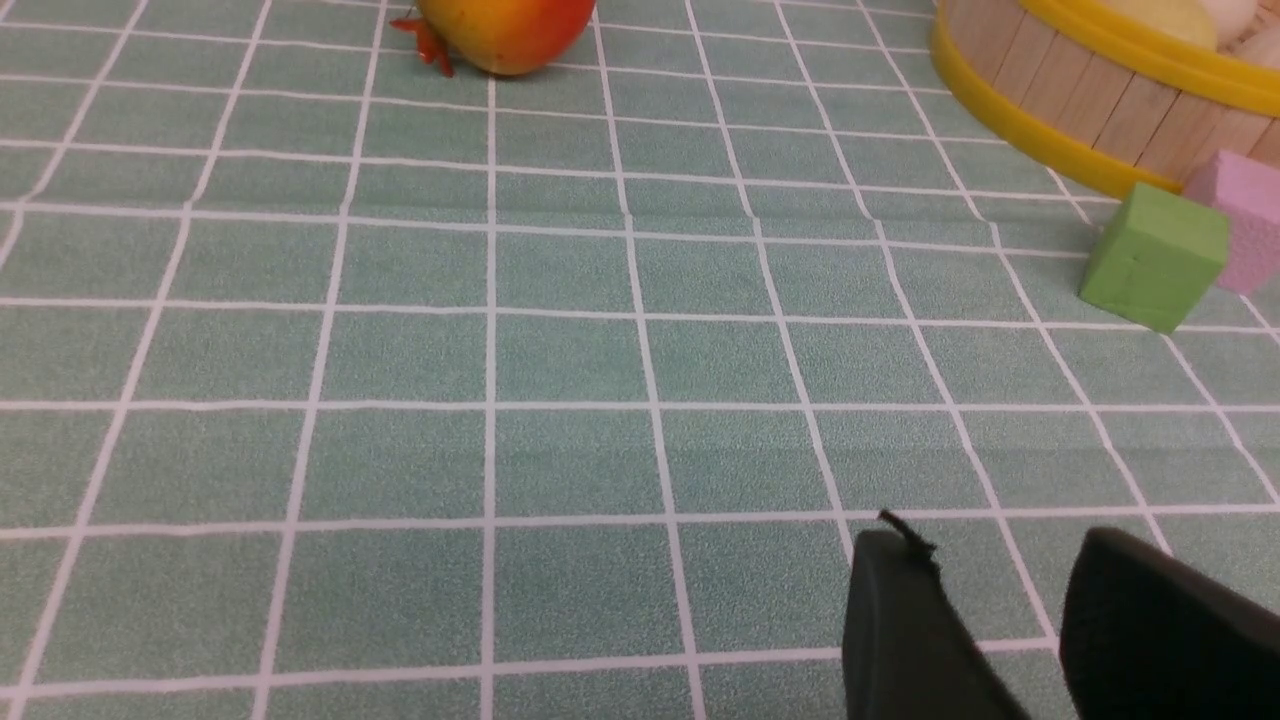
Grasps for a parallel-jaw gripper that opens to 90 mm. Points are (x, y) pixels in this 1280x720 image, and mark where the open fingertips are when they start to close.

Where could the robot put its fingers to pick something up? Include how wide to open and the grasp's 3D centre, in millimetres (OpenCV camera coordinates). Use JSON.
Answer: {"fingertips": [[1059, 247], [1214, 307]], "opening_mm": 56, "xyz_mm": [177, -34, 327]}

